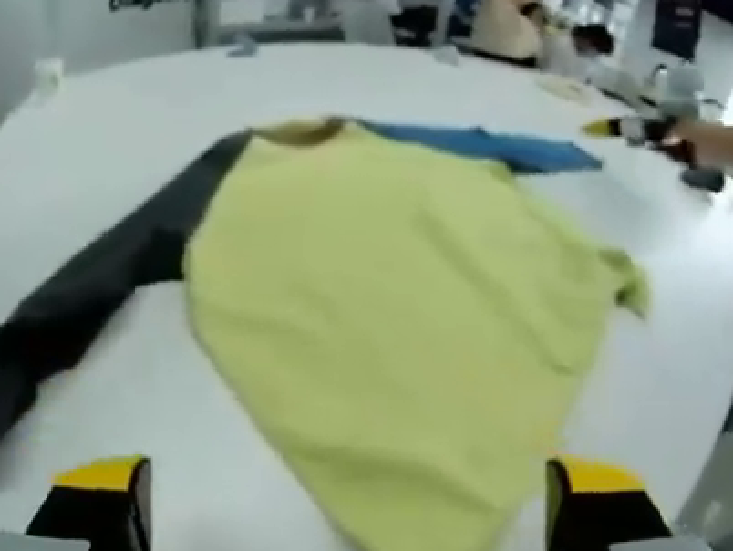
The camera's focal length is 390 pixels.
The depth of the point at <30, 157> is 0.345 m.
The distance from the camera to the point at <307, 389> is 0.188 m.
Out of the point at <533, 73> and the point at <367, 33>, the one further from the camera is the point at <367, 33>.
